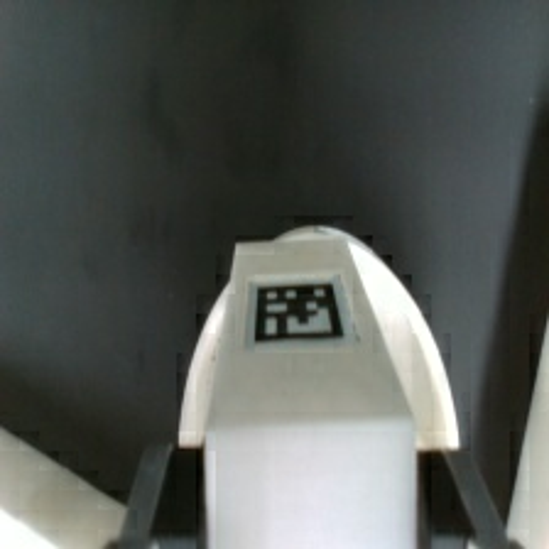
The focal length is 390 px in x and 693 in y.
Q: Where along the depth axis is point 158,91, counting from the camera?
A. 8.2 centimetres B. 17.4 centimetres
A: B
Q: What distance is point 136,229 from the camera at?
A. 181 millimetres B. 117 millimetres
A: A
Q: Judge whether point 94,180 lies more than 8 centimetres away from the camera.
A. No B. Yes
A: B
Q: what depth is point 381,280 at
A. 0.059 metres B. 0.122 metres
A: B
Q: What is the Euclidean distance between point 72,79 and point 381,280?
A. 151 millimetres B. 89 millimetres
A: A
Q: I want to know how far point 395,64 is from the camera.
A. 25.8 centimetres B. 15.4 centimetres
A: B
